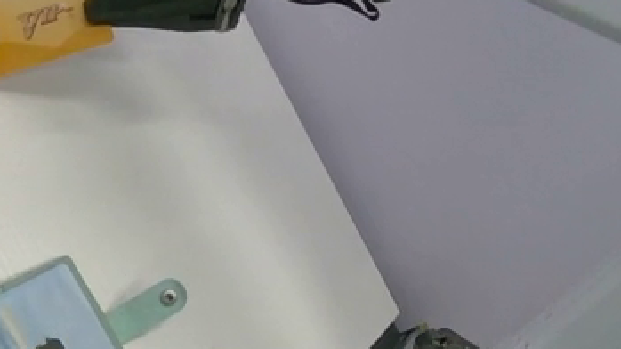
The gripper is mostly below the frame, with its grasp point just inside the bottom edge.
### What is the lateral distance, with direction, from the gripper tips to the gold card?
14.2 centimetres left

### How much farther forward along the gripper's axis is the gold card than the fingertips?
Around 29.3 centimetres

